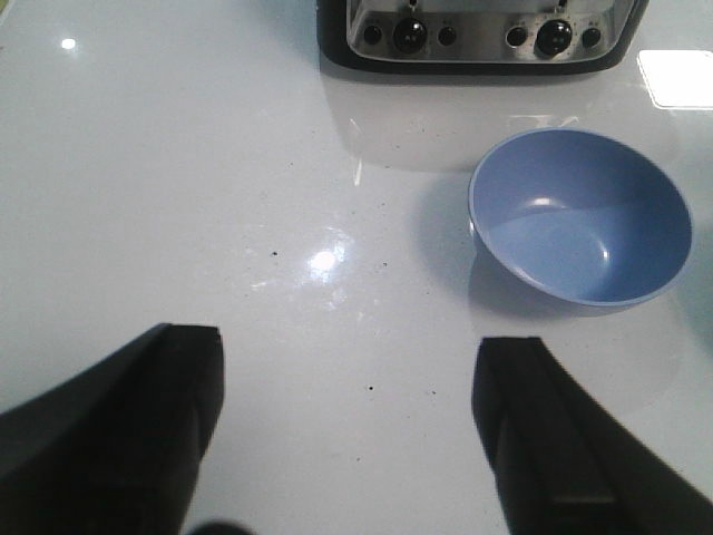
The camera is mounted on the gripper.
Operator: Work out how far the blue bowl is from the camera's viewpoint. Roughly is fine. Answer in a sentence.
Robot: It's about 388 mm away.
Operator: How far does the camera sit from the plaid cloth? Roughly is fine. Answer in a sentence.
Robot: I can't see the plaid cloth here.
Operator: Measure how far the spot at [123, 255] and the spot at [207, 220] are from each other. Roughly is fine. Answer in a sentence.
Robot: It's about 62 mm.
